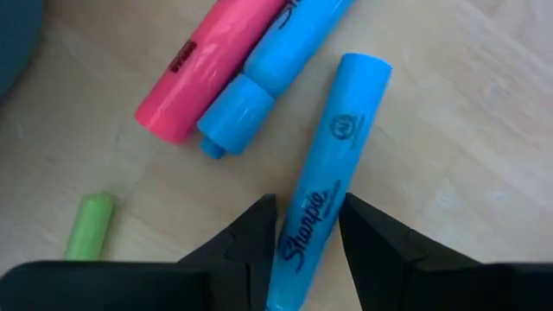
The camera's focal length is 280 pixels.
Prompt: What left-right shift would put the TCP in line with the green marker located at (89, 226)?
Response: 8 centimeters to the left to line up with the green marker located at (89, 226).

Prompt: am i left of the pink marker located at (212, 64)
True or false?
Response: false

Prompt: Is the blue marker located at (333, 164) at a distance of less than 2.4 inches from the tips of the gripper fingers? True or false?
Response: true

